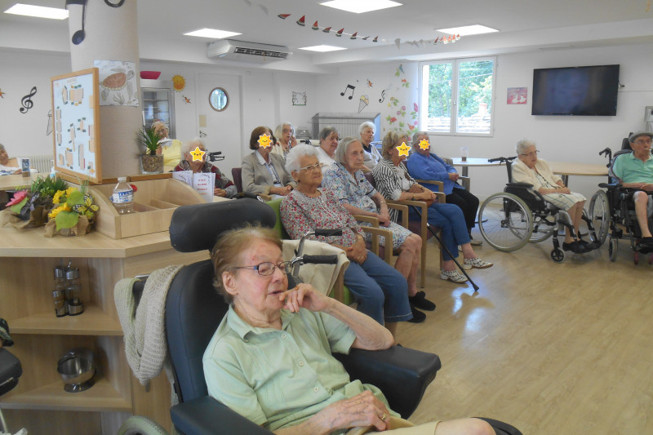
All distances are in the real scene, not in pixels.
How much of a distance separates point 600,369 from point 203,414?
7.51ft

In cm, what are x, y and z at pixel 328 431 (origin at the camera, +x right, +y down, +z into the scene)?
(1, 56, 136)

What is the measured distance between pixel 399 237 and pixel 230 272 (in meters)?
2.19

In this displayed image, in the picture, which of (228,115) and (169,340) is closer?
(169,340)

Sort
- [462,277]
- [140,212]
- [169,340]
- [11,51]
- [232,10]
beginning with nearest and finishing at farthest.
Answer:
[169,340] < [140,212] < [462,277] < [232,10] < [11,51]

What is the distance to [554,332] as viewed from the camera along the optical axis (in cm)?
320

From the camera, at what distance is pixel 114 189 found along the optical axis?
2293 millimetres

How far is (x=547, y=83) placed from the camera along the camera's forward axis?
7109 mm

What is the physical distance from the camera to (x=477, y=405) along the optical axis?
95.0 inches

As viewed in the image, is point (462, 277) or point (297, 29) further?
point (297, 29)

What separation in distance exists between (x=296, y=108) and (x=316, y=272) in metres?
7.72

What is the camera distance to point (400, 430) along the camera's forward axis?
1.34 meters

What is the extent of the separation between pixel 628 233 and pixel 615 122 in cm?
261

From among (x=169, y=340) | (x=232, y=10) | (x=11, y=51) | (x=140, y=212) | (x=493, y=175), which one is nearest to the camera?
(x=169, y=340)

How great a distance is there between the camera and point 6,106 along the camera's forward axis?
6426 mm

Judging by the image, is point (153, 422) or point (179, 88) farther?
point (179, 88)

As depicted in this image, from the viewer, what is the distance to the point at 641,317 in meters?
3.43

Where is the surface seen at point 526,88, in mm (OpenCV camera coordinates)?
(2829, -1828, 7355)

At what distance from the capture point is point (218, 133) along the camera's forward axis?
8.70 meters

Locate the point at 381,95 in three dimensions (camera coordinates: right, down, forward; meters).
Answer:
(0.95, -2.11, 8.98)

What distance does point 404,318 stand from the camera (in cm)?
291

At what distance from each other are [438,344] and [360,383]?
5.31 feet

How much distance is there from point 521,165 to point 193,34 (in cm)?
450
